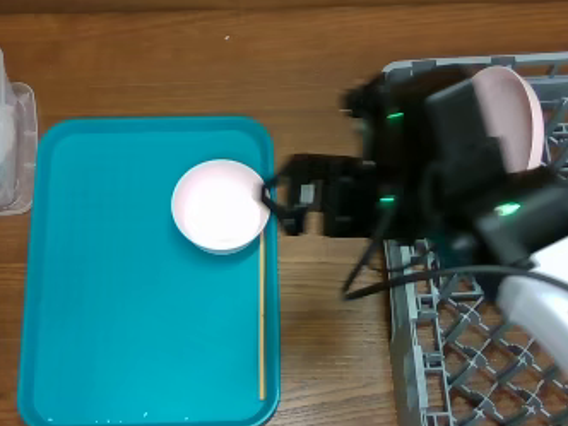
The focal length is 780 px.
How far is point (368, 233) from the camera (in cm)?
65.7
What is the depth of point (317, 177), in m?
0.643
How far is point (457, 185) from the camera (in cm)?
54.2
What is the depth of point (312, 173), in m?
0.640
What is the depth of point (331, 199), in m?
0.629
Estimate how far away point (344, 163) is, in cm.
63.2
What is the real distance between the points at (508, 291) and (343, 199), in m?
0.179
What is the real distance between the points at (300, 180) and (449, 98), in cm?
15.1
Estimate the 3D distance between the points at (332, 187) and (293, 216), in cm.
4.0
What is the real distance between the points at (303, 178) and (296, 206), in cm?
2.3
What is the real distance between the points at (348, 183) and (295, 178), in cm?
4.4
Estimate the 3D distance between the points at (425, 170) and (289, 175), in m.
0.116
